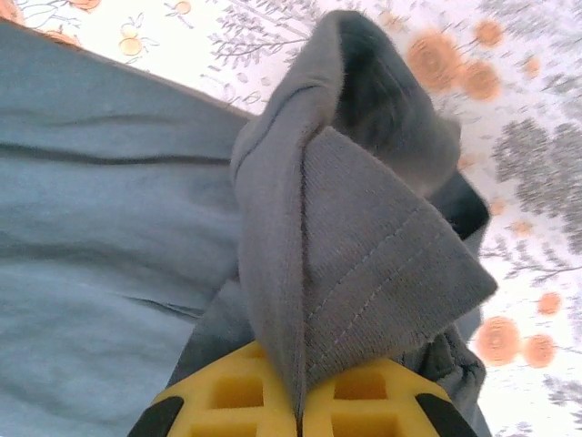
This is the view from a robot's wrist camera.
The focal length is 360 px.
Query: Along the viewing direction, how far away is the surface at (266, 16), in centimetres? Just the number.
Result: 23.8
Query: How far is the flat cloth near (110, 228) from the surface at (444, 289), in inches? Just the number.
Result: 8.1
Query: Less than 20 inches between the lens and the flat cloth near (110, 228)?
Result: yes
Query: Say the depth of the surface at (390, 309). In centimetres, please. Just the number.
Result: 7.1
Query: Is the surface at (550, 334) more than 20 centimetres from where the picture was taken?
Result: yes
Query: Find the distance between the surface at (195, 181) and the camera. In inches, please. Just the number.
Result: 9.0
